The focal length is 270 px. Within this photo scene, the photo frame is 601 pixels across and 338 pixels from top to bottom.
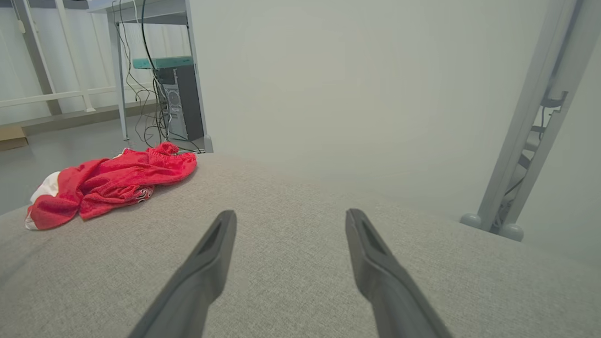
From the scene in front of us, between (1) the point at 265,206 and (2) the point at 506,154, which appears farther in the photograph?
(2) the point at 506,154

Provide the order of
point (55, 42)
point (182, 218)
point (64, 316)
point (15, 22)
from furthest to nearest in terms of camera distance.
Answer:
point (55, 42)
point (15, 22)
point (182, 218)
point (64, 316)

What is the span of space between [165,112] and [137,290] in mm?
1794

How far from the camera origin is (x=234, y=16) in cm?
83.7

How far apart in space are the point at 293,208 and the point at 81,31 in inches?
111.69

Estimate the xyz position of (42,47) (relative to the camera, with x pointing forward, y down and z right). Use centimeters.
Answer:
(200.7, -94.2, -198.4)

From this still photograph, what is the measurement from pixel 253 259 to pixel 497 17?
560 millimetres

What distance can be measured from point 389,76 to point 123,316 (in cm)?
62.5

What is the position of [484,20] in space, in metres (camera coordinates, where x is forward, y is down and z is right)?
(0.497, -0.255, 0.316)

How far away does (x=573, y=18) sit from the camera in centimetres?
43.4

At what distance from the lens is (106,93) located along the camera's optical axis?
2454 mm

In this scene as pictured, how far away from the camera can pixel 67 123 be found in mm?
2169

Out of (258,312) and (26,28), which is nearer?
(258,312)

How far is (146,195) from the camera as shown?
0.347 meters

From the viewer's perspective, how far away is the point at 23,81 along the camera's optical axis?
1.962 metres

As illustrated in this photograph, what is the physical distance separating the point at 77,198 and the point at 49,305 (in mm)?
157

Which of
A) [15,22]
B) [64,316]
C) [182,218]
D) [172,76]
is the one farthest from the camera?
[15,22]

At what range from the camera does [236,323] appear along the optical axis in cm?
18.3

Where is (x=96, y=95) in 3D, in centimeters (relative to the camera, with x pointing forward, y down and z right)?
(238.0, -66.2, -182.8)

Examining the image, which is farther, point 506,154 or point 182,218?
point 506,154

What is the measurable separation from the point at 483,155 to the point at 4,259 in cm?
74.6

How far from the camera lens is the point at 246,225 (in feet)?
0.968

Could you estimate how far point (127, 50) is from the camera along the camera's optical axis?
2.267m
